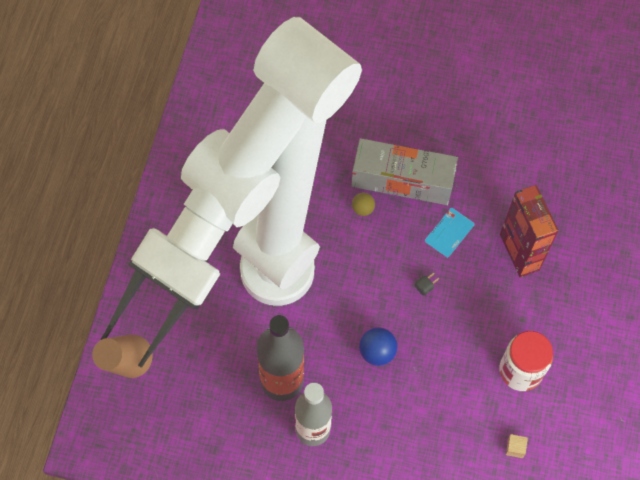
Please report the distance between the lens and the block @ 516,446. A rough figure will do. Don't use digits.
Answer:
two hundred seventeen centimetres
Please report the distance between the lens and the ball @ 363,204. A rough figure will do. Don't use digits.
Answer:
two hundred thirty-two centimetres
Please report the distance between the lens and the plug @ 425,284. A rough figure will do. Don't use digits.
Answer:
two hundred twenty-eight centimetres
